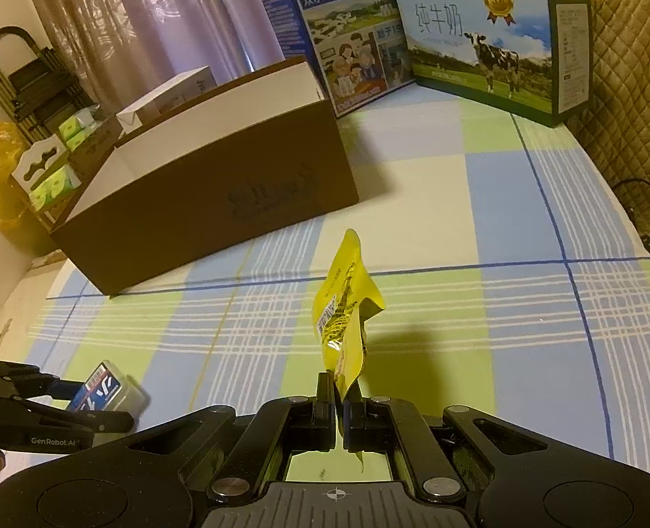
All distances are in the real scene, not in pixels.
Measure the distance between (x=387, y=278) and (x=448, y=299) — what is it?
0.055 metres

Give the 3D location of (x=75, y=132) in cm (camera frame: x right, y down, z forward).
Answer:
(-107.2, -59.5, 120.0)

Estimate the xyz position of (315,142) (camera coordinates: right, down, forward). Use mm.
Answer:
(-9, -110, 314)

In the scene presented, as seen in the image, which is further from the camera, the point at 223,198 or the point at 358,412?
the point at 223,198

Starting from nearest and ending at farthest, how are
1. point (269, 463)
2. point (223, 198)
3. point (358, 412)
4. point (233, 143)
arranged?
point (269, 463), point (358, 412), point (233, 143), point (223, 198)

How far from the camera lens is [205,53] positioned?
4.483ft

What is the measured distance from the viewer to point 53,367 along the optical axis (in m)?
0.347

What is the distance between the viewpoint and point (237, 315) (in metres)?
0.312

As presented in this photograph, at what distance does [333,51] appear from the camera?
0.469 meters

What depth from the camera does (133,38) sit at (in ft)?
4.257

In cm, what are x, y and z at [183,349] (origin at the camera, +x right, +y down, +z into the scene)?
(-12.9, 7.6, 30.3)

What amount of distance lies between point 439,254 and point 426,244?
16mm

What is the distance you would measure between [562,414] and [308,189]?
0.289m

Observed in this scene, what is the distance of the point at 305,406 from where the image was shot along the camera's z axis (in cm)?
9.7

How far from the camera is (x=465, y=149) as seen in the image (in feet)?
1.259

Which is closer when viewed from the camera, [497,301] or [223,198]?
[497,301]

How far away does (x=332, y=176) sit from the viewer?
0.341 meters

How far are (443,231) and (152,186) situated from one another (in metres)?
0.275

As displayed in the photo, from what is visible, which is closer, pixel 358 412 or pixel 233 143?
pixel 358 412

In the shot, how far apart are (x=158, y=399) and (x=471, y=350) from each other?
0.837 ft

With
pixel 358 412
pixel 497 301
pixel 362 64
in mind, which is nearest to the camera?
pixel 358 412

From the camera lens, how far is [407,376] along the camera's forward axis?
22.4 centimetres

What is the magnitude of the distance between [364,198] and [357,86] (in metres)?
0.264
